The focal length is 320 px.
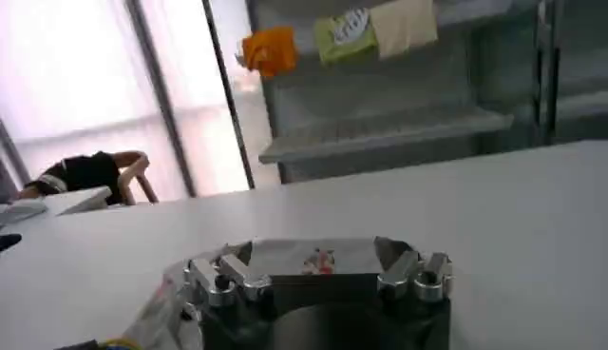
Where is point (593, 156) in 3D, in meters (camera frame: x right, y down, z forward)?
(0.460, -0.040, 0.502)

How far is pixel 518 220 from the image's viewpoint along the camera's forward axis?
1.232 feet

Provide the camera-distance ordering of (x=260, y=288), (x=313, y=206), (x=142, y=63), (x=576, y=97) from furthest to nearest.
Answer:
(x=142, y=63) → (x=576, y=97) → (x=313, y=206) → (x=260, y=288)

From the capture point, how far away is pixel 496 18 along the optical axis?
3.427ft

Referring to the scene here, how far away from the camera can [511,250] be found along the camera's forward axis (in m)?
0.326

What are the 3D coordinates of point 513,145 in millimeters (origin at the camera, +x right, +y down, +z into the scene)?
(740, -126, 1121)

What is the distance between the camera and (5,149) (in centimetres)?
210.3

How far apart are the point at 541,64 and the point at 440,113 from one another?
0.393m

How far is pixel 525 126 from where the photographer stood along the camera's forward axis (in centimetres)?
100.6

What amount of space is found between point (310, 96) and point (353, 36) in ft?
1.585

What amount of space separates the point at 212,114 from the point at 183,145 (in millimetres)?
287

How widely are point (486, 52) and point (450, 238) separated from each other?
119.9 cm

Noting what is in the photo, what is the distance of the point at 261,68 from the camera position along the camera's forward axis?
109.8 centimetres

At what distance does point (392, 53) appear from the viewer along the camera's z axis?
1.020 m

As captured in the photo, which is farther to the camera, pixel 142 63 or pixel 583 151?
pixel 142 63

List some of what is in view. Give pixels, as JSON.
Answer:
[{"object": "grey cloth", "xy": [285, 257]}]

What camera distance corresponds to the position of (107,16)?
69.30 inches

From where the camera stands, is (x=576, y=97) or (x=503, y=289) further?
(x=576, y=97)
